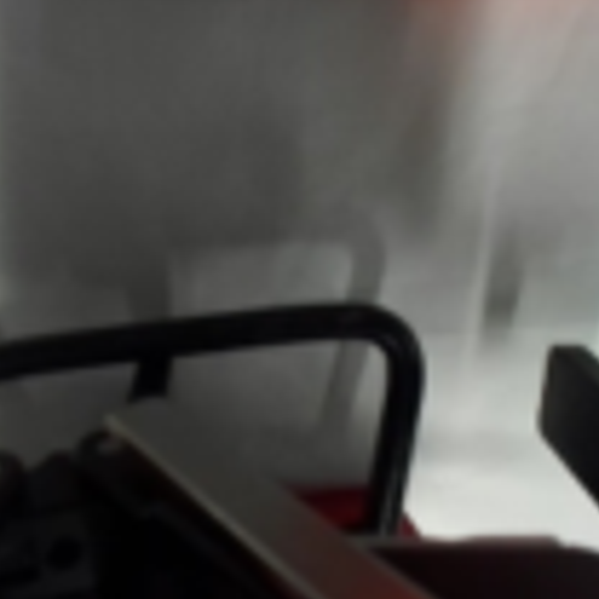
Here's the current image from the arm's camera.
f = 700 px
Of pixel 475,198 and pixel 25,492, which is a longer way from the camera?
pixel 475,198
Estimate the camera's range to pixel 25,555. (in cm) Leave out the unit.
10
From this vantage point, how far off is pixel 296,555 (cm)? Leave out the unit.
8
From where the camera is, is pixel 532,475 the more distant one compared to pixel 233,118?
yes
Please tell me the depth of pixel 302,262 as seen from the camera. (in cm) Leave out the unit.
18
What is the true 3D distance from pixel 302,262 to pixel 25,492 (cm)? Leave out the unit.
9
